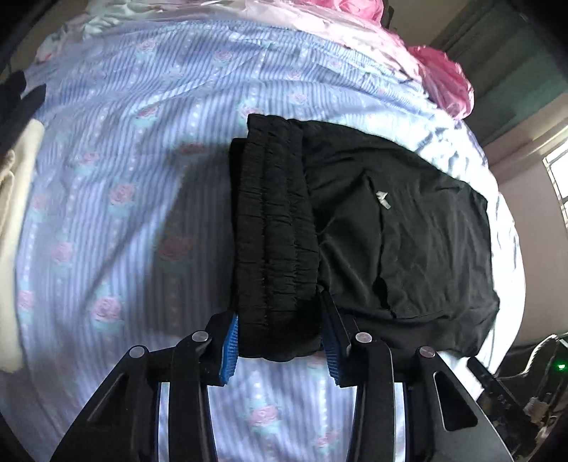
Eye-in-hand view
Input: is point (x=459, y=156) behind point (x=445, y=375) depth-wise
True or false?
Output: true
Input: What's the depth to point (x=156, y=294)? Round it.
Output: approximately 0.12m
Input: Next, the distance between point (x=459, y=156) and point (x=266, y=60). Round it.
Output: approximately 0.50m
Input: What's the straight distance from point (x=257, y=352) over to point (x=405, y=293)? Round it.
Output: approximately 0.15m
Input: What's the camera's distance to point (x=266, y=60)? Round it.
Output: approximately 0.21m
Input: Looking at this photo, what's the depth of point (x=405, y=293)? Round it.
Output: approximately 0.17m
